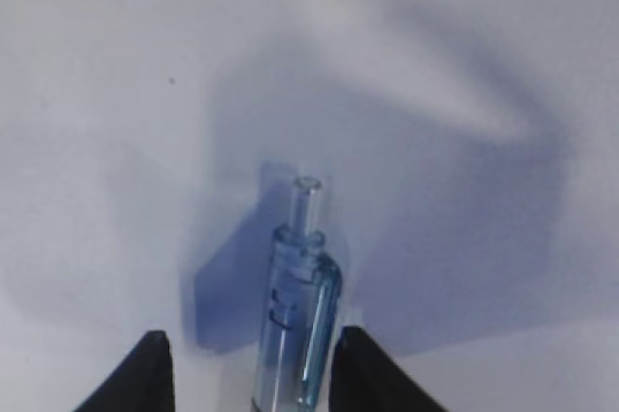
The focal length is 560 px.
The TCP must translate sideways to align with the pen at (x=291, y=353), by 0.4 inches right.
From the viewpoint of this photo, the pen at (x=291, y=353) is 4.8 inches away.
